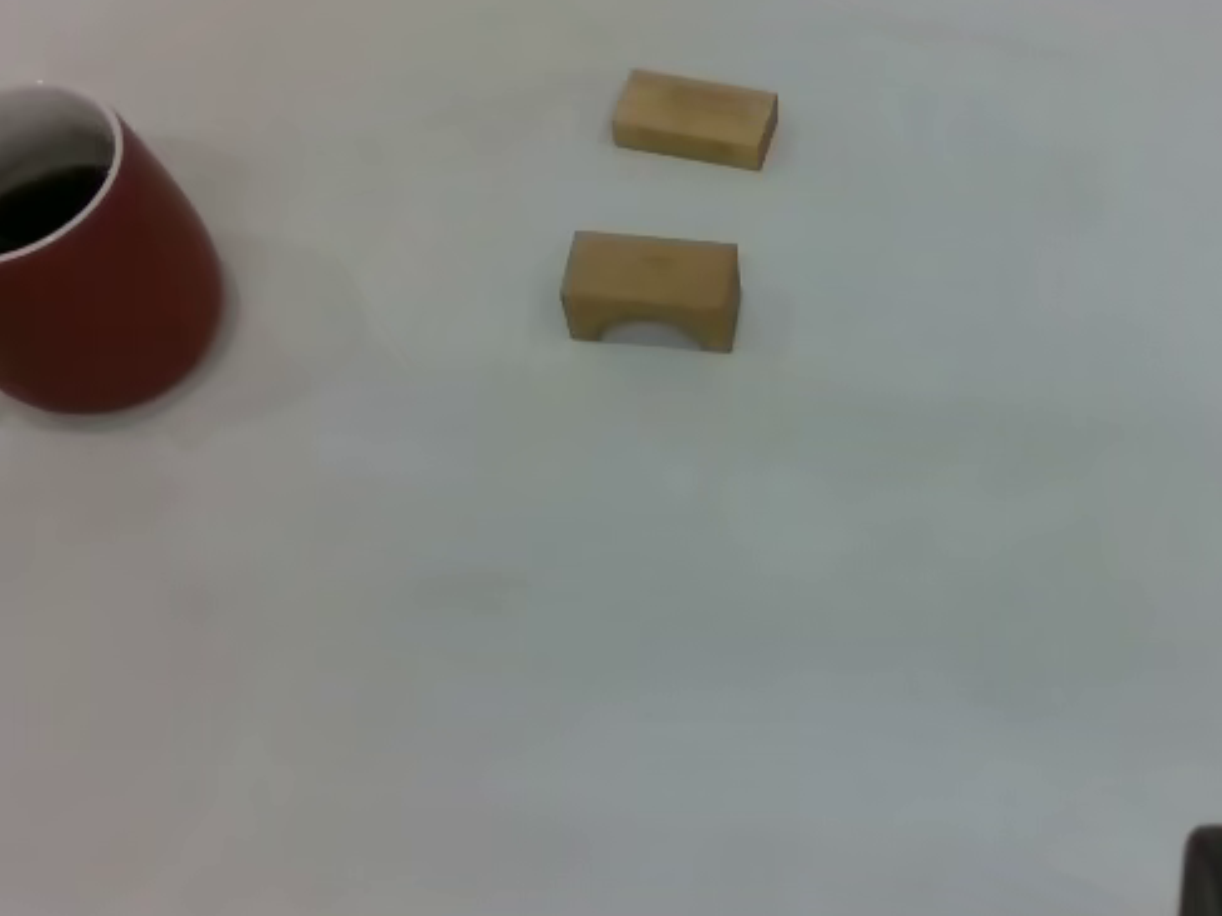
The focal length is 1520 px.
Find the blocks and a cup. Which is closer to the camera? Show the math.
Blocks: at (651, 287), depth ≈ 56.2 cm
Cup: at (94, 249), depth ≈ 50.8 cm
Depths: 50.8 < 56.2
Closer: cup
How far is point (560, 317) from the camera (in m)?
0.599
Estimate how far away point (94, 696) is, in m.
0.524
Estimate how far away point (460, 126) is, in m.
0.647
